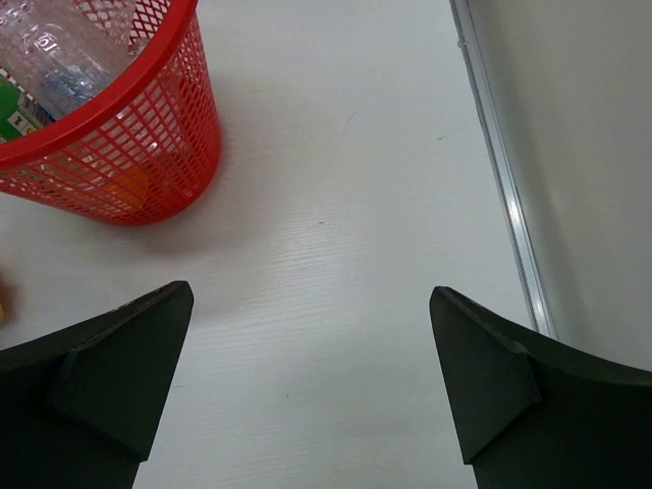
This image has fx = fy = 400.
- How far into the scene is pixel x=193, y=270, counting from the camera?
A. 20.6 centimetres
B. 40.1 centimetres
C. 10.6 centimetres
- B. 40.1 centimetres
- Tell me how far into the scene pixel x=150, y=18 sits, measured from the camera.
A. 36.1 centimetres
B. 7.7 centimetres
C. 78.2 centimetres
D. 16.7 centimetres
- A. 36.1 centimetres
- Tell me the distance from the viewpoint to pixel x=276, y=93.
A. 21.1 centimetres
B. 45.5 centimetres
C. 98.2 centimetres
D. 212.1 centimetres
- B. 45.5 centimetres
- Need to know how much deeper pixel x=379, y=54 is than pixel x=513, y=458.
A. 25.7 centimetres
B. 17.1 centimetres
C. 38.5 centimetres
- C. 38.5 centimetres
